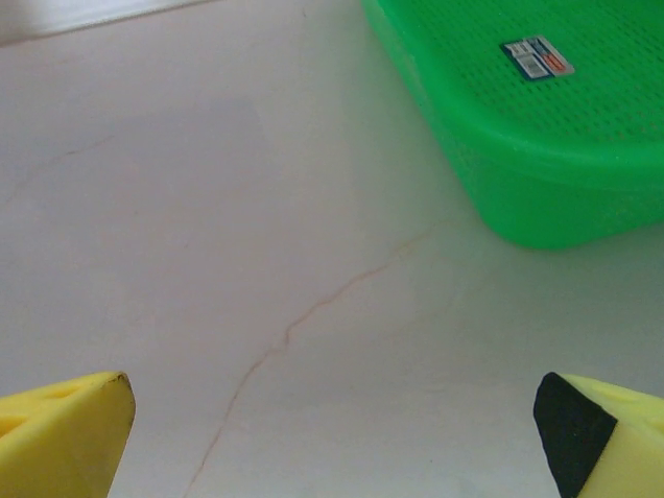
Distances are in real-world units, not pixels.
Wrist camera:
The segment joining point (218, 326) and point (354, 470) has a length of 0.098 m.
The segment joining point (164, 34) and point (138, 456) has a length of 0.412 m.
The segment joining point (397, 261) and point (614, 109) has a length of 0.177 m.
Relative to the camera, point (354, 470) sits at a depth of 0.168 m.
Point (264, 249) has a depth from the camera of 0.241 m.
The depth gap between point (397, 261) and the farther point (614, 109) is 0.037 m.
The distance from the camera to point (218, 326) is 0.216 m.
